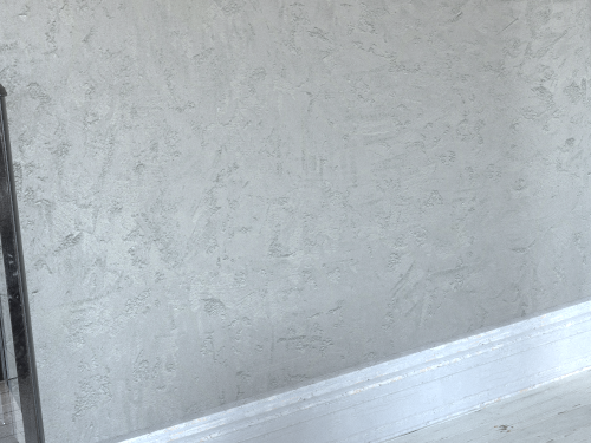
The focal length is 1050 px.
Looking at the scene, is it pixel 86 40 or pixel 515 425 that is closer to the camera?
pixel 86 40

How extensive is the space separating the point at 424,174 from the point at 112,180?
1167mm

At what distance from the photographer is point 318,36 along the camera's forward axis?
3424 millimetres

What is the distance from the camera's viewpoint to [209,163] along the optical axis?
3.29 meters

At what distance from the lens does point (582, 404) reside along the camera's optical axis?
3.92 m

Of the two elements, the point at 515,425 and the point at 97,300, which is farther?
the point at 515,425

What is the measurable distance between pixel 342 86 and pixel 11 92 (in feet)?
3.63

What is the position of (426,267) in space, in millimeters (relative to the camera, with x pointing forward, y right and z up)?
(3793, 472, -165)

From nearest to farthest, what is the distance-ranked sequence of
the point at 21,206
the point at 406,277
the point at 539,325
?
1. the point at 21,206
2. the point at 406,277
3. the point at 539,325

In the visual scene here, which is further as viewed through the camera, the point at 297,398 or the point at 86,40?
the point at 297,398

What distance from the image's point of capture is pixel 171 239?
3268 millimetres

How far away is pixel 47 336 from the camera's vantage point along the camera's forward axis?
3117 mm

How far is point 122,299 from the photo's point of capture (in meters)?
3.22

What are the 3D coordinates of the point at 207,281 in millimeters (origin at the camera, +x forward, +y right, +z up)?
(3354, -278, -189)

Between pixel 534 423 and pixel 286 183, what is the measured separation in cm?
127

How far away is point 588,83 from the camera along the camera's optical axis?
407 cm

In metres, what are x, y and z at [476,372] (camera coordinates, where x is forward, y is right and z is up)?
(3.97, 0.68, -0.57)

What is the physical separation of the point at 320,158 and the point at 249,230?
347 mm

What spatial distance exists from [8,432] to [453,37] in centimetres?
208

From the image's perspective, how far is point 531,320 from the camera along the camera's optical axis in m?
4.03

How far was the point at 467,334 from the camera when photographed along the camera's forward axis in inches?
154

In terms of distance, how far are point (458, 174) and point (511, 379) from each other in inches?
33.6

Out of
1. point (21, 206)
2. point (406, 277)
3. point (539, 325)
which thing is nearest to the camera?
point (21, 206)
